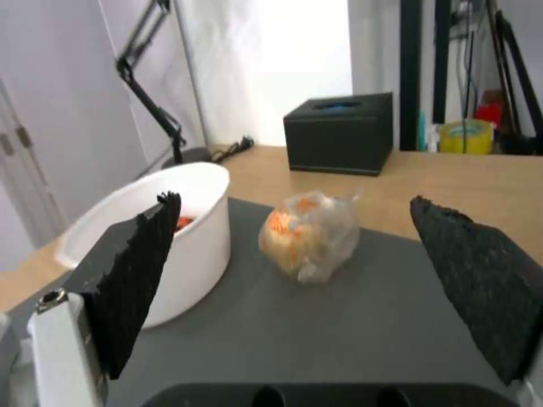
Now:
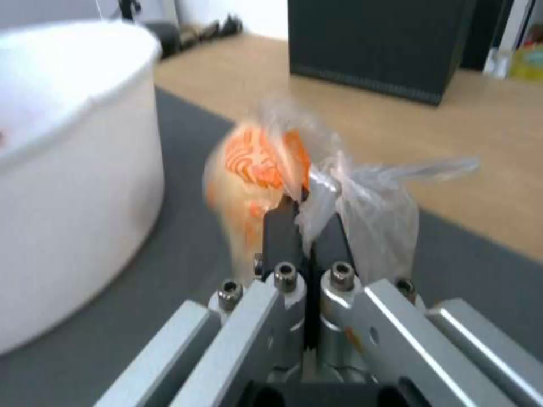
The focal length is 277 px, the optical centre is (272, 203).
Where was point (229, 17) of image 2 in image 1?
[244, 138]
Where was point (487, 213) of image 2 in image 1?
[397, 225]
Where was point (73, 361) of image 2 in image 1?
[206, 317]
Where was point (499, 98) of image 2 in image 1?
[413, 165]
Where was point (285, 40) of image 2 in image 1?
[283, 147]
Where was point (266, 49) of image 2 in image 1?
[272, 155]
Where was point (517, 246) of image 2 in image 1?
[408, 237]
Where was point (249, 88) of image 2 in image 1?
[265, 182]
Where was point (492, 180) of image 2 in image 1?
[402, 210]
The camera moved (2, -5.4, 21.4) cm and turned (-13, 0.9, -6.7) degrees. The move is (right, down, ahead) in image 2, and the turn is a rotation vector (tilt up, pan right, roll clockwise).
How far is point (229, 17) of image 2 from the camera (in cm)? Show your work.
Match in image 1: (244, 138)
Lens distortion: small, but non-square pixels can throw off triangulation
Depth ≈ 57.6 cm
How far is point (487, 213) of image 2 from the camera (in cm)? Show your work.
Match in image 1: (397, 225)
Lens distortion: small
Corrected for the turn = (397, 225) rotated by (13, -0.9, 6.7) degrees = (392, 176)
Parallax in x = 392 − 487 = -95 px
Pixels from centre = 392 − 272 = 120 px
Depth = (focal length × move right − pixels from centre × move ahead) / parallax = (277 × 2 − 120 × 21.4) / (-95) = (554 − 2568) / (-95) = -2014 / (-95) = 21.2 cm
